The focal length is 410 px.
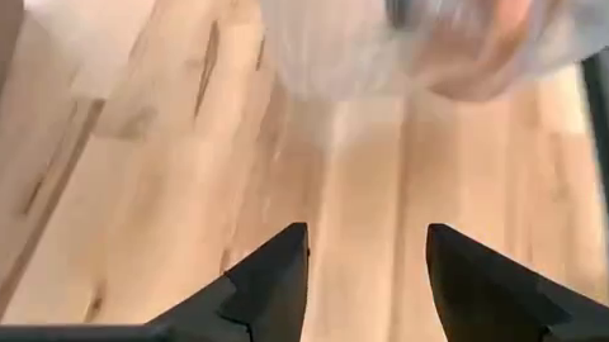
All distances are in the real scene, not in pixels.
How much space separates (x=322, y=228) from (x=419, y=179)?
0.078 meters

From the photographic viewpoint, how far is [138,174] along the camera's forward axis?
295 mm

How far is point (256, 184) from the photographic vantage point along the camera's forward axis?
289mm

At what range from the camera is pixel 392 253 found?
0.263 metres

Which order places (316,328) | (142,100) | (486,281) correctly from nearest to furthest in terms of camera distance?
(486,281) → (316,328) → (142,100)

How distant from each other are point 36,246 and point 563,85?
1.335 feet

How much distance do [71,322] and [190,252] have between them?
0.251 ft

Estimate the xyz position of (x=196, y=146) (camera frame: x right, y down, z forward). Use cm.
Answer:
(-7.8, -1.8, 30.4)

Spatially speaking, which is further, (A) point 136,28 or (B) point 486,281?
(A) point 136,28

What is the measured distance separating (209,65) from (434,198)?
0.205 m

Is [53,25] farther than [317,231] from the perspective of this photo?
Yes

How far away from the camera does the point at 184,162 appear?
298 millimetres

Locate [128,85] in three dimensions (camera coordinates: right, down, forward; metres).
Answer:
(-0.136, -0.067, 0.331)

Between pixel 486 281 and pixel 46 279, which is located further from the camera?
pixel 46 279

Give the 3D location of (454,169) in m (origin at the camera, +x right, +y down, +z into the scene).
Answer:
(0.109, -0.001, 0.291)

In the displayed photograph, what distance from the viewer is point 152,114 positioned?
317mm

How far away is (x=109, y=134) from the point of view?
0.310 metres

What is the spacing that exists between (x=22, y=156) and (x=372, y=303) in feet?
0.864

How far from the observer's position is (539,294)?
2.53 inches

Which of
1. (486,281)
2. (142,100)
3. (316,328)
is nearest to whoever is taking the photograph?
(486,281)

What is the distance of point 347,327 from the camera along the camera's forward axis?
0.797 ft

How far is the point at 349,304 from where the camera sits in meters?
0.249

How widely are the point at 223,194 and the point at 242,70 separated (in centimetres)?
11.0
